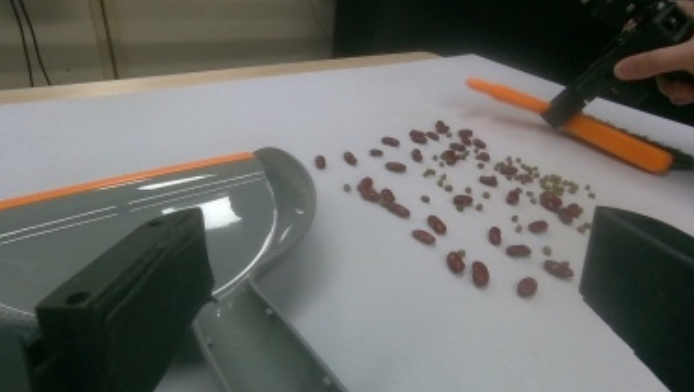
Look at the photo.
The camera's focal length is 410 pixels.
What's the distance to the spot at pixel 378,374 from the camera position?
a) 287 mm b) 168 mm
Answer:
b)
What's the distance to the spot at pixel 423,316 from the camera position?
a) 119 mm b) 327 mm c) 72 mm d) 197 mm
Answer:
d)
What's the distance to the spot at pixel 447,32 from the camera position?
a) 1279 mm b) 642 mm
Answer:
a)
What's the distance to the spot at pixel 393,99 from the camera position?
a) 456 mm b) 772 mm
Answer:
a)
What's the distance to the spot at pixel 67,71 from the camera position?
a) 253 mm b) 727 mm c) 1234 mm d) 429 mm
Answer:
c)
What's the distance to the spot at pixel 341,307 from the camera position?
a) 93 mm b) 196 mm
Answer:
b)
